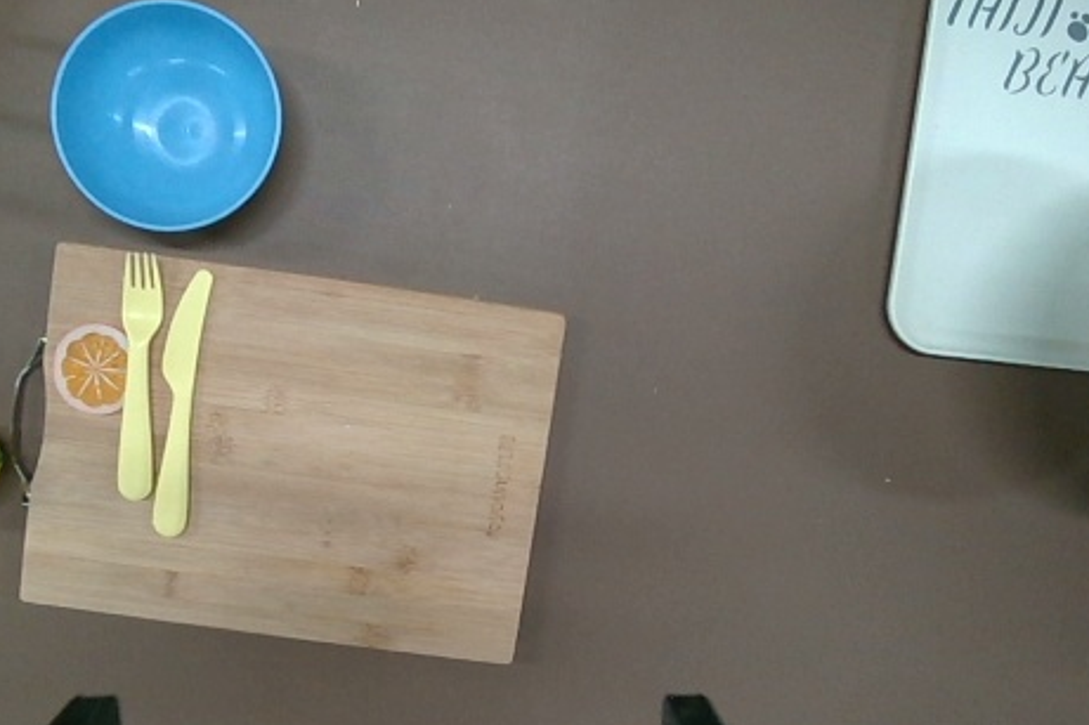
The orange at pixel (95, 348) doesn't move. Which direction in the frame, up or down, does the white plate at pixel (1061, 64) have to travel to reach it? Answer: Down.
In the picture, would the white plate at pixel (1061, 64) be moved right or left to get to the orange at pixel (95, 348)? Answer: Left.
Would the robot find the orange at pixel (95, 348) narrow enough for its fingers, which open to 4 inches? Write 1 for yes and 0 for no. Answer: 1
